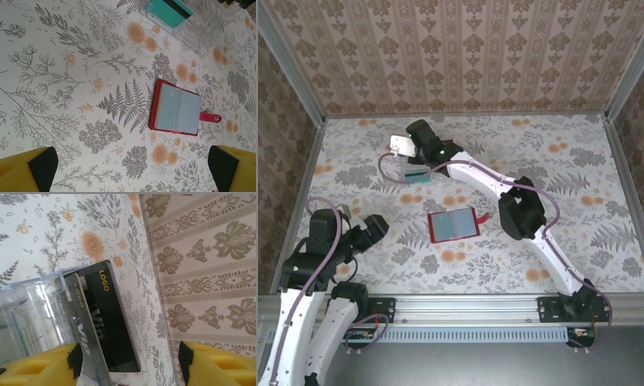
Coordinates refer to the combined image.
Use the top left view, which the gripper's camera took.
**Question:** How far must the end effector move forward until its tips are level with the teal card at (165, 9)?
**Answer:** about 28.2 cm

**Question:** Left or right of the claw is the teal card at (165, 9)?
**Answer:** right

